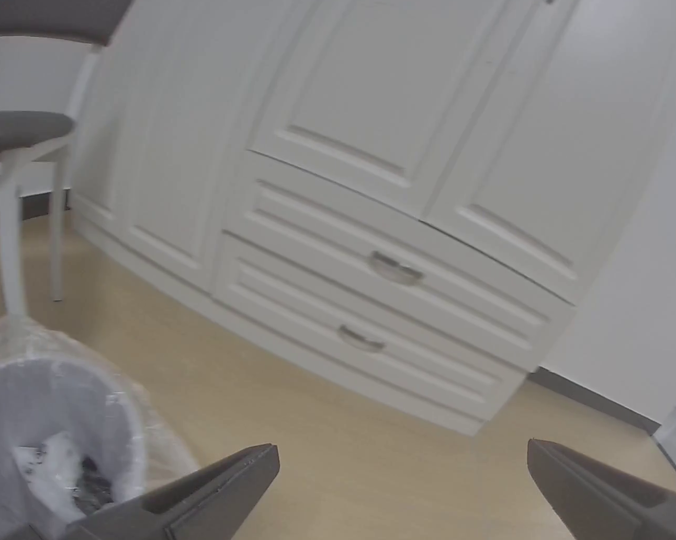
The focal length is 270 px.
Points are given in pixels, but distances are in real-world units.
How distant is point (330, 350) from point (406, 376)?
19.2cm

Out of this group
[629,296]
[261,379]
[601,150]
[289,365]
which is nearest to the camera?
[601,150]

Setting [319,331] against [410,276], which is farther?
[319,331]

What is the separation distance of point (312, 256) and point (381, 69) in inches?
15.58

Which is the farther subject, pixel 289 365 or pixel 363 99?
pixel 289 365

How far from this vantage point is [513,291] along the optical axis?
47.0 centimetres

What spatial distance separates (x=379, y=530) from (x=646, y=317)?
1.497 m

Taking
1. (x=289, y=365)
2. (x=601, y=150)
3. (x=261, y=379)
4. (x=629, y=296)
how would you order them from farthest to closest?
1. (x=629, y=296)
2. (x=289, y=365)
3. (x=261, y=379)
4. (x=601, y=150)

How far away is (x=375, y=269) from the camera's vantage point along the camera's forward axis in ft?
1.783

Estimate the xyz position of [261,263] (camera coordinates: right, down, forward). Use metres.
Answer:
(-0.174, -0.016, 0.629)

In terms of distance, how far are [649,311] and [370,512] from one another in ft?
4.913

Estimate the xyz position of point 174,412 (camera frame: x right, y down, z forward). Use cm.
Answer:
(-32.1, 25.0, 44.4)

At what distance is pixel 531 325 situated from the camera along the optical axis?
0.469m

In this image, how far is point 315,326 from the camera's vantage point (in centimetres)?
62.9

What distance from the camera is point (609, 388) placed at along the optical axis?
34.64 inches

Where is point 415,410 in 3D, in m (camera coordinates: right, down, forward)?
(0.190, 0.359, 0.619)

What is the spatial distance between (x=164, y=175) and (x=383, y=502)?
2.920 feet

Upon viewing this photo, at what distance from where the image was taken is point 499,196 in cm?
45.1

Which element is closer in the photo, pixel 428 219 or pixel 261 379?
pixel 428 219

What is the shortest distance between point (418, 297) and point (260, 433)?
16.27 inches

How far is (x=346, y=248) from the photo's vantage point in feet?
1.813

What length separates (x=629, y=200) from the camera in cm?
35.4

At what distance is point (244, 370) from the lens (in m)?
0.611
